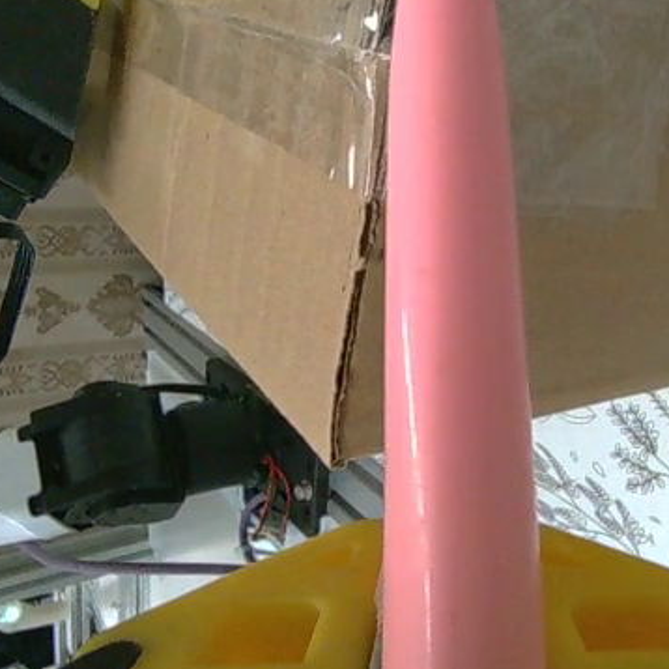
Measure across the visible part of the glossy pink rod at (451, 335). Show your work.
Physical span: about 1.1 cm
Opposite edges: (387, 335), (524, 335)
Apparent span = 524 - 387 = 137 px
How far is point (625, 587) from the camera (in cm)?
7.2
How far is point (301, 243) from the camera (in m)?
0.124
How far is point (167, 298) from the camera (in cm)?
72.5
